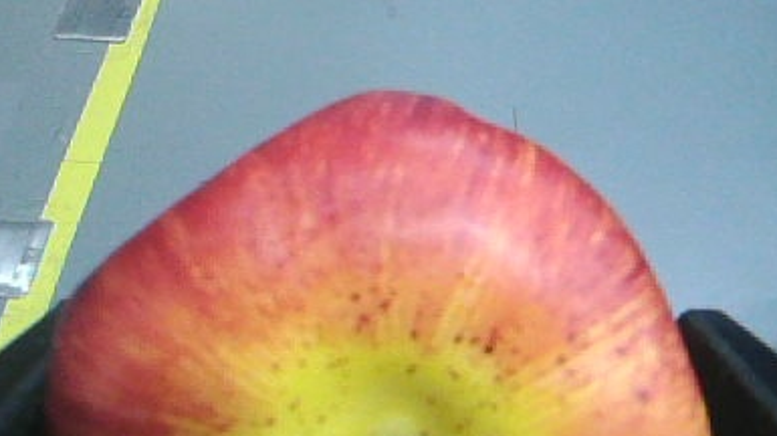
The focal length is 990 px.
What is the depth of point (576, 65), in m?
1.468
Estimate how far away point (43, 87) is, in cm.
149.7
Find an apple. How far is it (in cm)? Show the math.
Position in the image: (374, 396)
Endpoints: (53, 367), (689, 367)
Apparent size = 689 − 53 = 636 px
Physical size ≈ 6.7 cm
Depth = focal length × physical size / apparent size = 990 × 6.7 / 636 = 10.4 cm
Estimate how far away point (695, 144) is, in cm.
136.8
